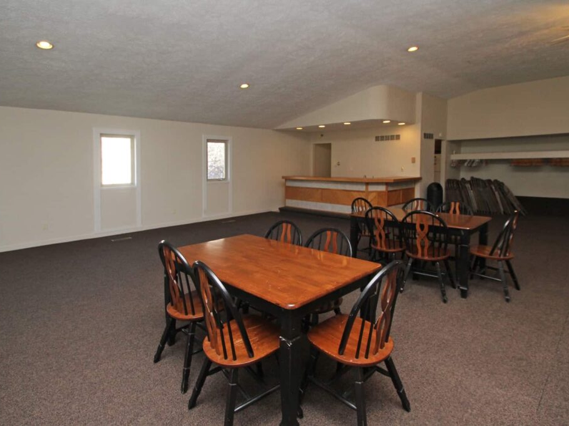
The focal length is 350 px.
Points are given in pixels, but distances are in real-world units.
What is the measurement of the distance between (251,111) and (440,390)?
690 centimetres

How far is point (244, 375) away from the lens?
2.33m

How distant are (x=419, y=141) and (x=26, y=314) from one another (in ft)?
26.8

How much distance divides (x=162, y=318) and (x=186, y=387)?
1130 millimetres

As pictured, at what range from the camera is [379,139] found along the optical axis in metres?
9.33

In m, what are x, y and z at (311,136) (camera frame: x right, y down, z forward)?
(0.85, -2.37, 10.92)

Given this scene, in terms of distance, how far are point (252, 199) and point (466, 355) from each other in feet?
24.5

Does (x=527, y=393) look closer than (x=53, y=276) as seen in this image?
Yes

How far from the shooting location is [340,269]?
220 cm

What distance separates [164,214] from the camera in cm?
771

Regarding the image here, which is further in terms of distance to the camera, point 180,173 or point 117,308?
point 180,173

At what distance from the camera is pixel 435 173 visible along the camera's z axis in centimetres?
970

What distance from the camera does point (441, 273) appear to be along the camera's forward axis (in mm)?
3597

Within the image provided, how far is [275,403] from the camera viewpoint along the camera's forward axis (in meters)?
2.05

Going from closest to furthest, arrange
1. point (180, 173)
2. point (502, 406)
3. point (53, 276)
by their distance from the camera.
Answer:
point (502, 406)
point (53, 276)
point (180, 173)

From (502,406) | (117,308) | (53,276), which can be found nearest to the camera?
(502,406)

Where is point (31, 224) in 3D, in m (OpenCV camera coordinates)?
(-4.17, 0.20, 5.93)

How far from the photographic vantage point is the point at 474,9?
4.45 meters

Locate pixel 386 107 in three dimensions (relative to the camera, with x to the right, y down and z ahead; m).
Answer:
(2.17, -2.24, 7.50)

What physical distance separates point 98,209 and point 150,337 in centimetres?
464

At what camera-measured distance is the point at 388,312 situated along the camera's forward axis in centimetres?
180

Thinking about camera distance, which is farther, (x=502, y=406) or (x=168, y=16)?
(x=168, y=16)

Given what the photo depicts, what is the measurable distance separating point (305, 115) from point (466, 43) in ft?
13.0
